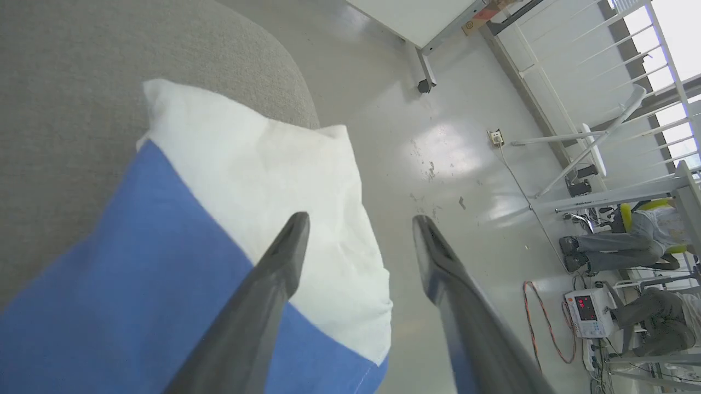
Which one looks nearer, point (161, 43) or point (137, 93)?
point (137, 93)

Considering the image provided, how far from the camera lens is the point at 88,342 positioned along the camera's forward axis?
11.1 centimetres

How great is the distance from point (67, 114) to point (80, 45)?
52mm

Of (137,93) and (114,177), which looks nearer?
(114,177)

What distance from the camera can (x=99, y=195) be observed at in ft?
0.44

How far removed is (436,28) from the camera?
3.367ft

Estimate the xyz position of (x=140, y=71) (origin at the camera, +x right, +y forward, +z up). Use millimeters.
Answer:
(-138, 172, 83)

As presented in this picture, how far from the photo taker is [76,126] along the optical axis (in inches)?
5.44

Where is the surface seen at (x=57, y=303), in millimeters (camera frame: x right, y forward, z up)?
(-126, 110, -46)

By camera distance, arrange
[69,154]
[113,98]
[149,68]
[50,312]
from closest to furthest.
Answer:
[50,312], [69,154], [113,98], [149,68]

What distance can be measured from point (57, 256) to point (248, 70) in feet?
0.65

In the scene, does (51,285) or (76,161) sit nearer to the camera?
(51,285)

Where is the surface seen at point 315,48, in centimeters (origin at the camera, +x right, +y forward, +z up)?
(-11.4, 88.2, 48.7)

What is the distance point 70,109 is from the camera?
0.455ft

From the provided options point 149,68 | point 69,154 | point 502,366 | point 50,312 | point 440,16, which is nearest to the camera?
point 502,366

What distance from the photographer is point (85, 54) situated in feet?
0.50

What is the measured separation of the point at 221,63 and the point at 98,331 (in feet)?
0.67

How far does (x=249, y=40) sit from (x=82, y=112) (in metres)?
0.17

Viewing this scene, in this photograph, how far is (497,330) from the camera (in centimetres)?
6.1

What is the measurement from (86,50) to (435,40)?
1.21 metres

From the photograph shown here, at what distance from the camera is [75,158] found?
0.436ft

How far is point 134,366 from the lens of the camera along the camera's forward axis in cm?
11.7

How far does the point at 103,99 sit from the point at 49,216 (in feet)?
0.24
